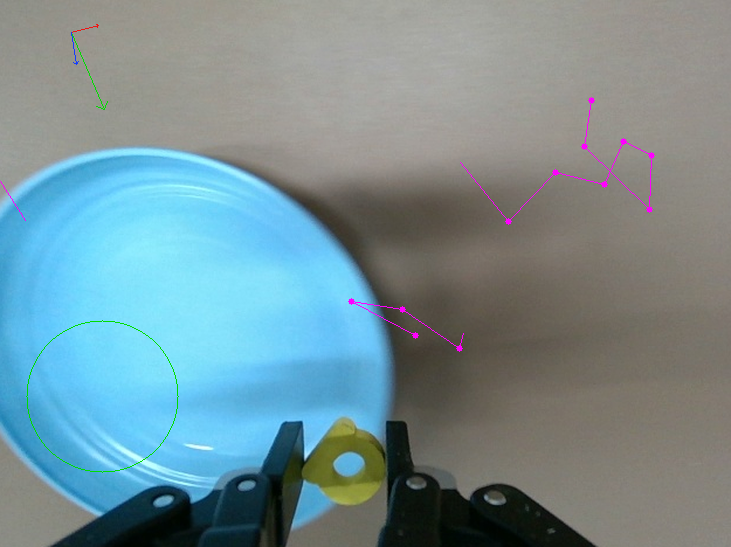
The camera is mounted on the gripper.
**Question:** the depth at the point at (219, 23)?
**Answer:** Seen from the camera, the point at (219, 23) lies at a depth of 18.3 centimeters.

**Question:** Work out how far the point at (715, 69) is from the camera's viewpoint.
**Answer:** Seen from the camera, the point at (715, 69) lies at a depth of 17.1 centimeters.

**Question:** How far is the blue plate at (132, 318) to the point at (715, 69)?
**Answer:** Measured in 3D, the distance from the blue plate at (132, 318) to the point at (715, 69) is 27.2 centimeters.

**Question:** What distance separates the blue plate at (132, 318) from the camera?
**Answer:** From the lens, the blue plate at (132, 318) is about 22.1 centimeters away.

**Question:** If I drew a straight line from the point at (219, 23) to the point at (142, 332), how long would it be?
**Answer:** The Euclidean distance from the point at (219, 23) to the point at (142, 332) measures 14.5 centimeters.

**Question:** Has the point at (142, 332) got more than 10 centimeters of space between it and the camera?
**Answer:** Yes

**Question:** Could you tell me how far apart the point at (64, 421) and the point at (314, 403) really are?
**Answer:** The vector from the point at (64, 421) to the point at (314, 403) has a length of 13.1 centimeters.

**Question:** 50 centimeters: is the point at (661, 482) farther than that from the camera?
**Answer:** No

